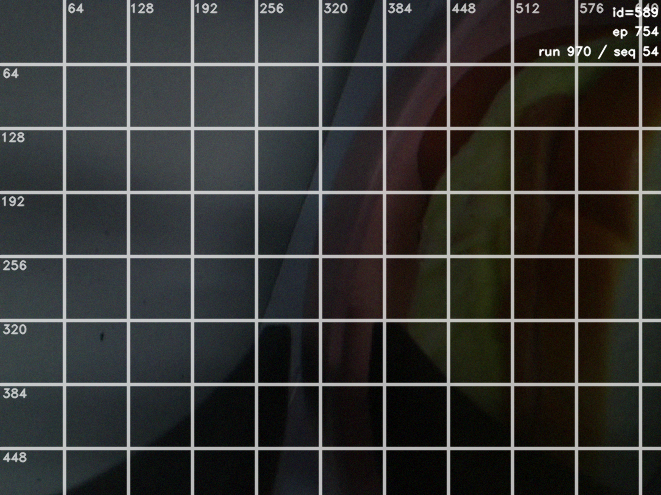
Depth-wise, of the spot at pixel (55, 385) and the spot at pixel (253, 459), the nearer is the spot at pixel (253, 459).
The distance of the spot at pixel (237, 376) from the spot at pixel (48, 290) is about 9.8 cm.
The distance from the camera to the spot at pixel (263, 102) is 18.0 cm.
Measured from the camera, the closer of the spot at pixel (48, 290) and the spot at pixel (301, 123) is the spot at pixel (48, 290).
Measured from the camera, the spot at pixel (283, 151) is 18.9 cm away.
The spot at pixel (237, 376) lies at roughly 9.1 cm from the camera.
